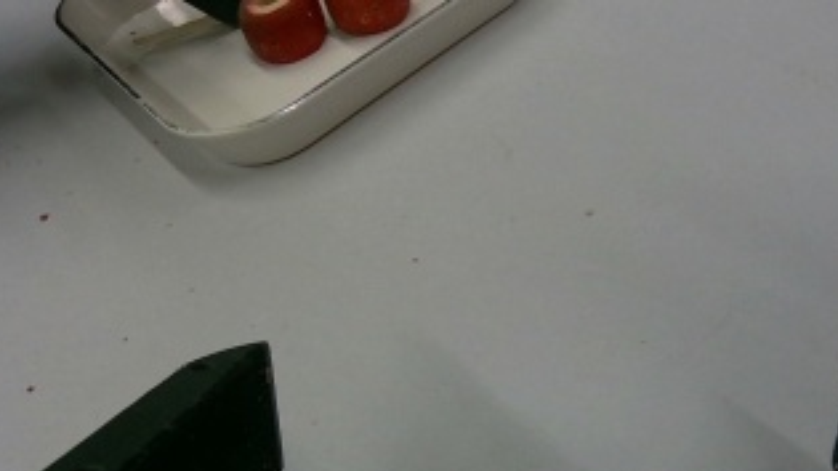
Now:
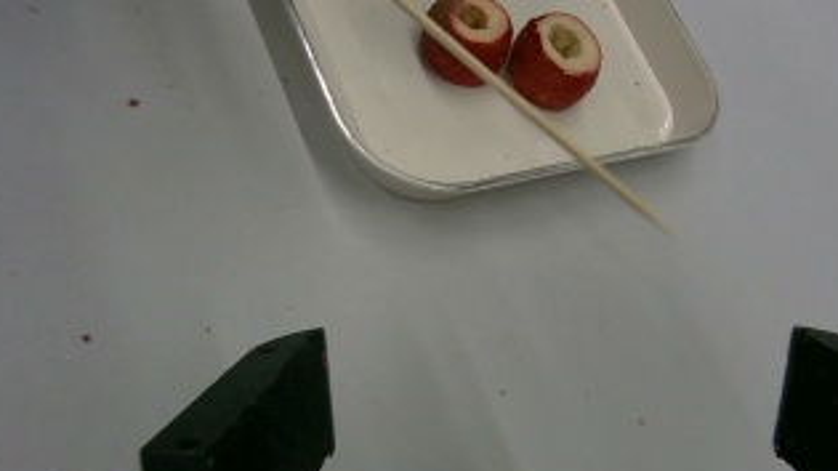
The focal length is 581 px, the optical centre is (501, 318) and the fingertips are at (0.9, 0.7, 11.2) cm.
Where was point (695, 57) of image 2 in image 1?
out of view
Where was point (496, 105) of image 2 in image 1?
[337, 53]
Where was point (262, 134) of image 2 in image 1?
[143, 185]
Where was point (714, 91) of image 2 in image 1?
out of view
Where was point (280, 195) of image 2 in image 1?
[167, 216]
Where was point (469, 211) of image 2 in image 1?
[339, 141]
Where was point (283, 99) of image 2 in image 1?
[158, 156]
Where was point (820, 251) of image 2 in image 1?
out of view
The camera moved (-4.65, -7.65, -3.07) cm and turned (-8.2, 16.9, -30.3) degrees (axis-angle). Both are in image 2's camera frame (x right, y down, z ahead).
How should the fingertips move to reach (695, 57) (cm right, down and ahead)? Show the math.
Same point in image 1: out of view, so can't triangulate
Estimated depth ≈ 22.5 cm
Right of the camera = (x − centre x) × depth / focal length = (695 − 501) × 22.5 / 581 = 7.5 cm
Down from the camera = (y − centre y) × depth / focal length = (57 − 318) × 22.5 / 581 = -10.1 cm
Offset = (right, down, depth) − fingertips = (7.5, -10.1, 22.5) − (0.9, 0.7, 11.2) = (6.6, -10.8, 11.3) cm
If I closed now, would that point be between the fingertips? no
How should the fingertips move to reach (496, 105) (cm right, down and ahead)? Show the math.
Same point in image 1: (337, 53)
Lens distortion: small
Without the rotation = (337, 53) rotated by (8.2, -16.9, 30.3) degrees = (336, -194)
Shift in y = -194 − 105 = -299 px
Pixels from centre = -194 − 318 = -512 px
Depth = (focal length × move down − pixels from centre × move ahead) / shift = (581 × (-7.65) − (-512) × (-3.07)) / (-299) = (-4444.65 − 1571.84) / (-299) = -6016.49 / (-299) = 20.1 cm
Right of the camera = (x − centre x) × depth / focal length = (496 − 501) × 20.1 / 581 = -0.2 cm
Down from the camera = (y − centre y) × depth / focal length = (105 − 318) × 20.1 / 581 = -7.4 cm
Offset = (right, down, depth) − fingertips = (-0.2, -7.4, 20.1) − (0.9, 0.7, 11.2) = (-1.1, -8.1, 8.9) cm
If I closed now, would that point be between the fingertips? no
